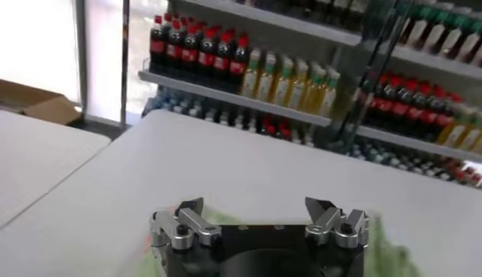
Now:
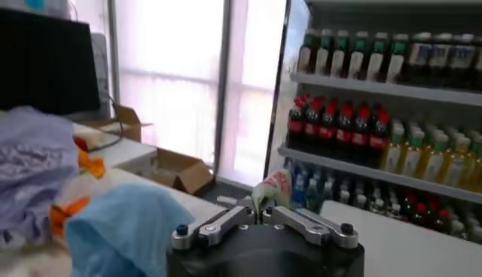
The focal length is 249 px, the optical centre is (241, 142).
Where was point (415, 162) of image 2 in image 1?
[267, 87]
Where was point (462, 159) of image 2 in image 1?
[301, 85]
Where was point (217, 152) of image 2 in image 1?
[83, 85]
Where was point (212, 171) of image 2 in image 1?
[79, 109]
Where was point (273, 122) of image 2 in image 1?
[125, 37]
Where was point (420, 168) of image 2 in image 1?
[271, 93]
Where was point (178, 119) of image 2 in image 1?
[21, 39]
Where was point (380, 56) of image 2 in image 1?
out of view
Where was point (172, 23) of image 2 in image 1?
out of view
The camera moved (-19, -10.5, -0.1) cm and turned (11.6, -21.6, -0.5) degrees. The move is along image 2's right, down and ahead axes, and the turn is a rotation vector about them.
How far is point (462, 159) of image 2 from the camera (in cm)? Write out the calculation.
Same point in image 1: (301, 85)
Lens distortion: small
Corrected for the turn = (301, 85) rotated by (-11.6, 21.6, 0.5) degrees = (413, 132)
Parallax in x = 413 - 462 = -49 px
Pixels from centre = 413 - 241 = 172 px
Depth = (focal length * move right - pixels from centre * move ahead) / parallax = (249 * (-19) - 172 * (-0.1)) / (-49) = (-4731 - (-17.2)) / (-49) = -4713.8 / (-49) = 96.2 cm
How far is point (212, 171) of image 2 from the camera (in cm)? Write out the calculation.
Same point in image 1: (79, 109)
Lens distortion: small
Corrected for the turn = (79, 109) rotated by (-11.6, 21.6, 0.5) degrees = (191, 160)
Parallax in x = 191 - 212 = -21 px
Pixels from centre = 191 - 241 = -50 px
Depth = (focal length * move right - pixels from centre * move ahead) / parallax = (249 * (-19) - (-50) * (-0.1)) / (-21) = (-4731 - 5) / (-21) = -4736 / (-21) = 225.5 cm
